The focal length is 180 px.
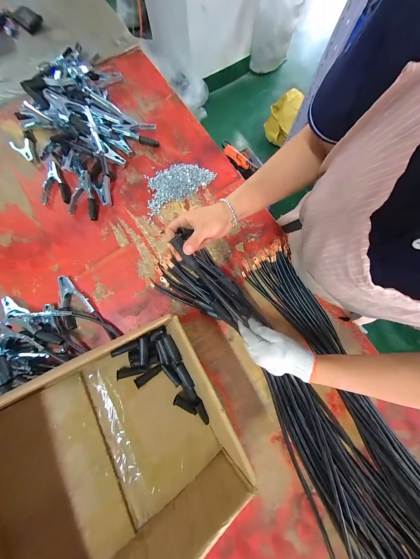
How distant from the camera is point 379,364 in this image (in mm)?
290

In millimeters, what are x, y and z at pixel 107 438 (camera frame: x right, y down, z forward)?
(-215, 334, 379)

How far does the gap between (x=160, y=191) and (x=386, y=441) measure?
0.87 m

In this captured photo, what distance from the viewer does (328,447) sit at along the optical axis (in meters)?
0.44

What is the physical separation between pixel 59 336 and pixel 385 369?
68.4cm

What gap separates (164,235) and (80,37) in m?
0.94

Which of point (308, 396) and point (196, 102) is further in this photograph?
point (196, 102)

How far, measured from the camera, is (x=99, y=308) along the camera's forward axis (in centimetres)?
50.2

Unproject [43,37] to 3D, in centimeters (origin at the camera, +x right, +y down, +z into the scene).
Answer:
(-66.4, -96.3, 71.8)

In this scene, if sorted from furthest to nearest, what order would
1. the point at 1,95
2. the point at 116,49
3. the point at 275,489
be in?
the point at 116,49 > the point at 1,95 > the point at 275,489

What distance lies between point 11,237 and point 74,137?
360mm

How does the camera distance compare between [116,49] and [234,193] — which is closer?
[234,193]

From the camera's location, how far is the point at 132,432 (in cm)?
39.0

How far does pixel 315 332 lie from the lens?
17.90 inches

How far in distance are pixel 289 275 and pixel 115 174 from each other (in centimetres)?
62.8

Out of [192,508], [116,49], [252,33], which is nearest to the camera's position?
[192,508]

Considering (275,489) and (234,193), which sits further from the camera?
(275,489)

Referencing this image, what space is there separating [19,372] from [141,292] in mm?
335

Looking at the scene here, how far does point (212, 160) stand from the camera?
0.61m

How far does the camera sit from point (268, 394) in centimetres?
47.1

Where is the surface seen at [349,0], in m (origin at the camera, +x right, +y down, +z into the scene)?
(0.600, -1.198, 0.774)

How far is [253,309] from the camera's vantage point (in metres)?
0.46

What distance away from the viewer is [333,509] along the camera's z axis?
1.335ft
